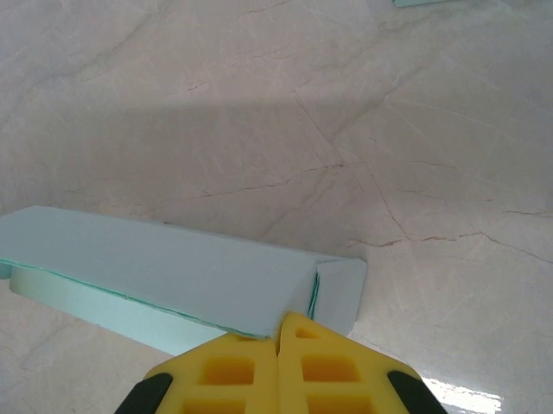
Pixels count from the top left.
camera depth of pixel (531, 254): 16.7 centimetres
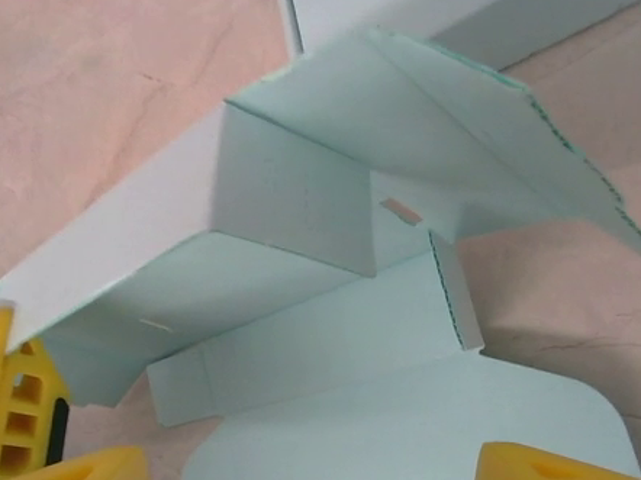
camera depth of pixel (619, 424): 17.9 centimetres
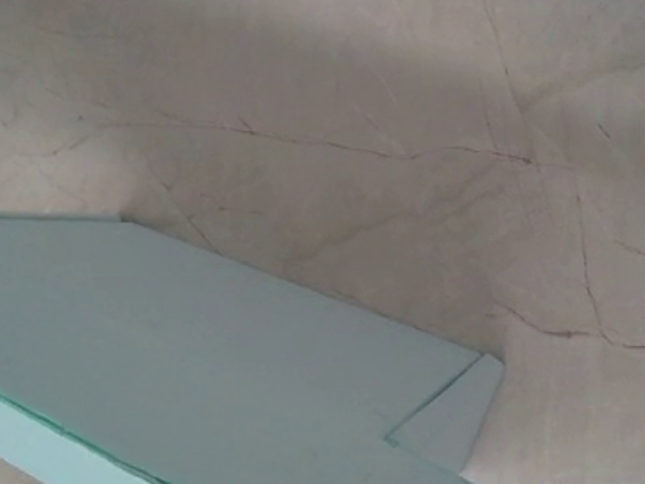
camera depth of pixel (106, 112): 27.7 centimetres
